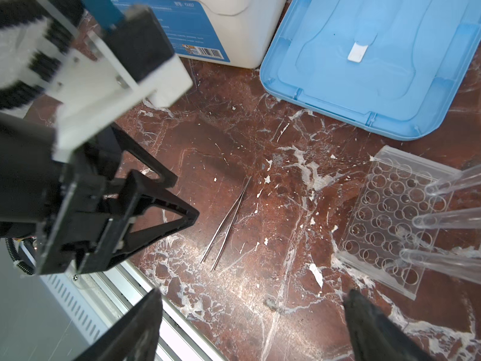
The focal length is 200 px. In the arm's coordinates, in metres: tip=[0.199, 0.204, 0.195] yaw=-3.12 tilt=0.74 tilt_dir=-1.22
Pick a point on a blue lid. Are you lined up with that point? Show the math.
Blue lid: at (409, 43)
Going straight down, the gripper lands at: (289, 255)
Error right in the image ≈ 0.175 m
Error up in the image ≈ 0.257 m
Image right, in the arm's axes = (cos(yaw), sin(yaw)) = (cos(-3.12), sin(-3.12)) = (-1.000, -0.022)
Image up, in the arm's axes = (-sin(yaw), cos(yaw)) = (0.022, -1.000)
Move = error right × image right + error up × image up = 0.175 × (-1.000, -0.022) + 0.257 × (0.022, -1.000) = (-0.169, -0.261) m
Goal = tip + move = (0.199, 0.204) + (-0.169, -0.261) = (0.030, -0.057) m
Length of the move = √((-0.169)² + (-0.261)²) = 0.311 m
Lined up (within 0.02 m)? 0.311 ≥ 0.02, so no
